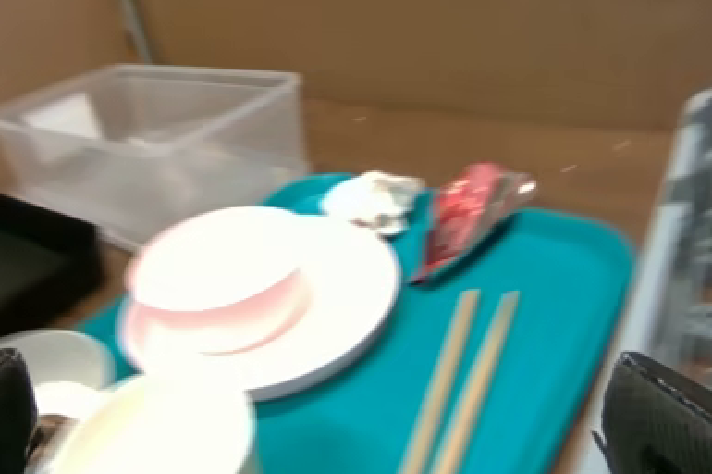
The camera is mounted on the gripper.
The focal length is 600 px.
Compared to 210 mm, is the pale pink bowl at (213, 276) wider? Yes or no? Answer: no
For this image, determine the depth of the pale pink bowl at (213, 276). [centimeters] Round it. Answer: Approximately 38 cm.
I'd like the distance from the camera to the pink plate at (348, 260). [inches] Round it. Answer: That's 17 in.
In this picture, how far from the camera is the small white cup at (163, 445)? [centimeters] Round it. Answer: 22 cm, roughly.
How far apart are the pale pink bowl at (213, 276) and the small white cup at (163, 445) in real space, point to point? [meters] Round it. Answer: Close to 0.16 m.
